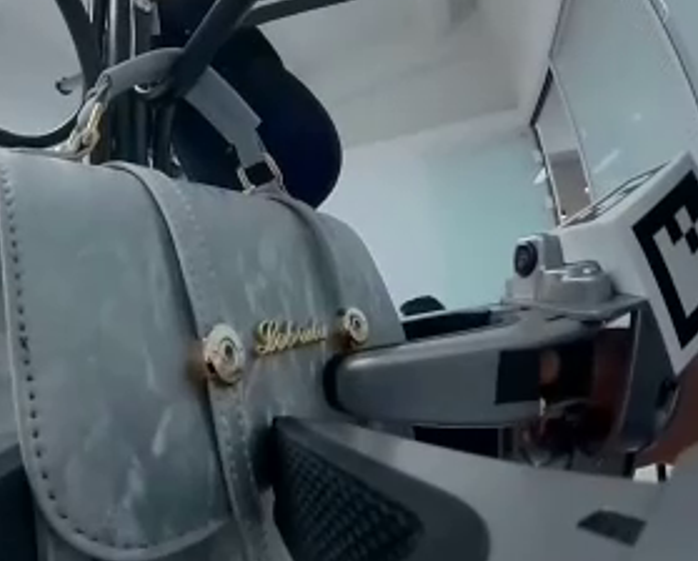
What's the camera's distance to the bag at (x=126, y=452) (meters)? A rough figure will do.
The depth is 0.07 m.
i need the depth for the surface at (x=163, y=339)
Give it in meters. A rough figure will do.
I'd say 0.08 m.
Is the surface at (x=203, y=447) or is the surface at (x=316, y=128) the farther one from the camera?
Farther: the surface at (x=316, y=128)
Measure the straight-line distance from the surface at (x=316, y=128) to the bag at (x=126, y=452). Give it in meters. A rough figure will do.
Around 0.26 m.
